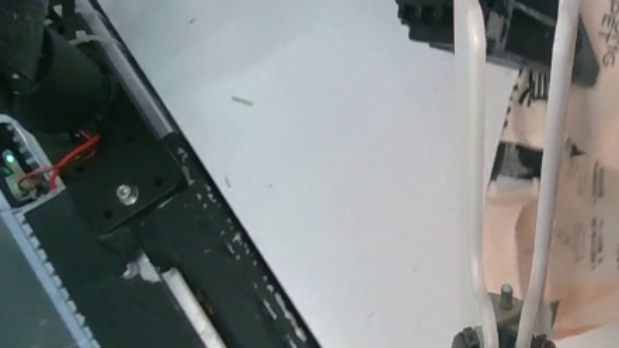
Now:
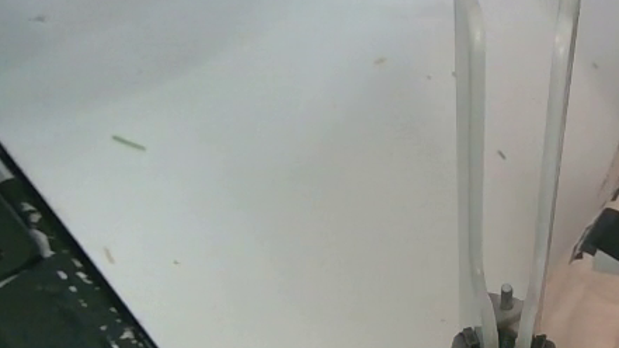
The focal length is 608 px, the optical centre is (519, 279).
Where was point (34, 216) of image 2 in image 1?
[183, 157]
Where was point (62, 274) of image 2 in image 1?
[199, 196]
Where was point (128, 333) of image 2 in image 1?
[237, 236]
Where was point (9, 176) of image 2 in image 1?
[171, 130]
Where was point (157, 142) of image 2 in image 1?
[260, 97]
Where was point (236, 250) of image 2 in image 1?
[312, 174]
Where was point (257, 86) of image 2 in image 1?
[331, 46]
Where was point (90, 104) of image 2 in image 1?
[219, 75]
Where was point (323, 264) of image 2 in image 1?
[378, 183]
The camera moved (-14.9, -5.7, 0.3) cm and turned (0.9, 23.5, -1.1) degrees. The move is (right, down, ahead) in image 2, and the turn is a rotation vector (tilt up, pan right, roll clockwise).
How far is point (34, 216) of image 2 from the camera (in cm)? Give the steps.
Same point in image 1: (183, 157)
Lens distortion: too large to triangulate
Estimated depth: about 29.7 cm
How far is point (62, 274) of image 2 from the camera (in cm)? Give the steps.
Same point in image 1: (199, 196)
Lens distortion: too large to triangulate
Estimated depth: about 29.8 cm
